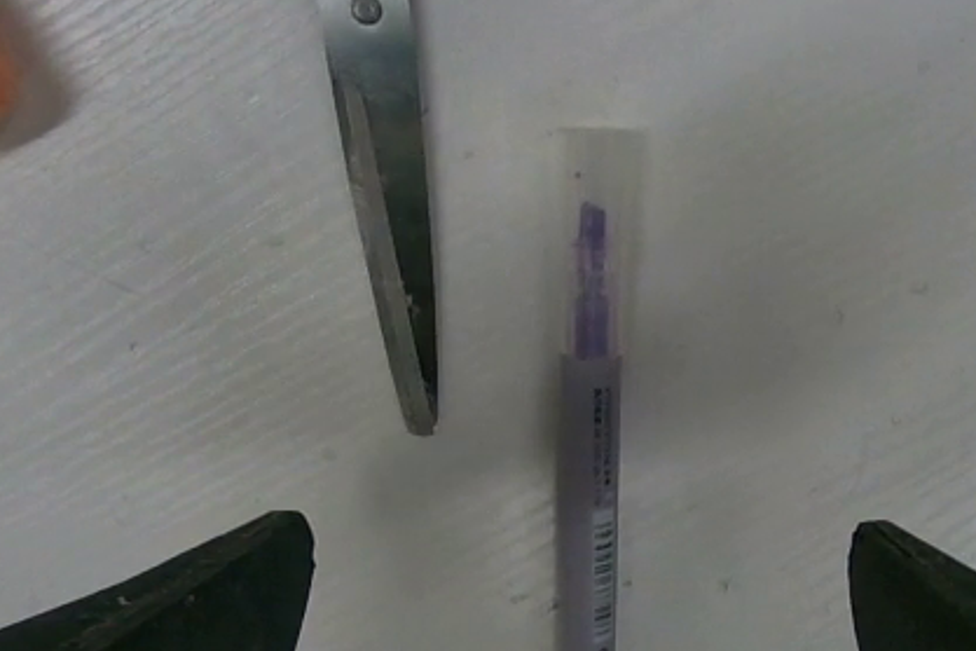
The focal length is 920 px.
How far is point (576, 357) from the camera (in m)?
0.162
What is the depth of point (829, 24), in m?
0.155
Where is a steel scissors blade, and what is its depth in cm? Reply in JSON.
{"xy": [389, 160], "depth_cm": 14.9}
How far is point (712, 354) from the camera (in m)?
0.172
